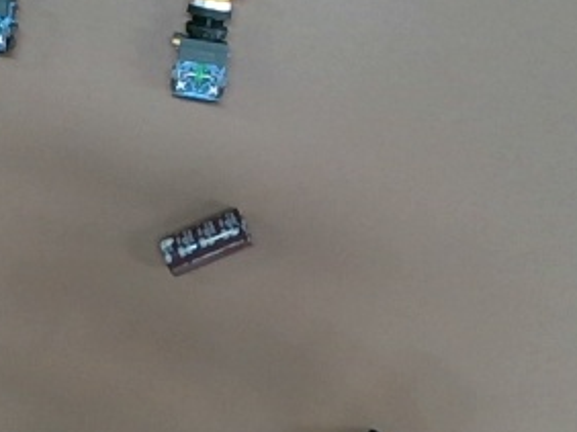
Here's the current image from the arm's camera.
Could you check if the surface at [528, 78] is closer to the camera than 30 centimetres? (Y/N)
N
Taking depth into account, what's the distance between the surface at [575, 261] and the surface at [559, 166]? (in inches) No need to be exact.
3 inches
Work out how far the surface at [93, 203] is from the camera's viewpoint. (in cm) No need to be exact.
56 centimetres
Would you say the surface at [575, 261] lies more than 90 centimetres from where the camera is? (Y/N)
N
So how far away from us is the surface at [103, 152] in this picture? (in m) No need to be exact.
0.55 metres
